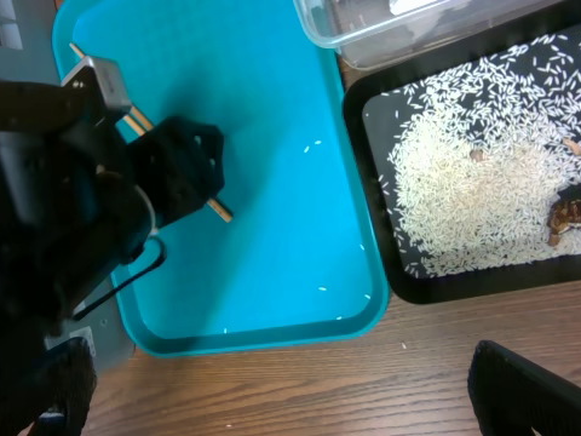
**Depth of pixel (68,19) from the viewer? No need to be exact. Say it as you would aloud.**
Forty-two centimetres

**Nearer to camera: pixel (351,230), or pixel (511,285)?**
Pixel (511,285)

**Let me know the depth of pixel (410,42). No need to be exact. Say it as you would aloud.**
Thirty-one centimetres

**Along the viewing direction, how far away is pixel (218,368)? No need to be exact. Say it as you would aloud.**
Forty-three centimetres

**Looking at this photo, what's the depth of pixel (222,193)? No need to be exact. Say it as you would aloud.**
Forty centimetres

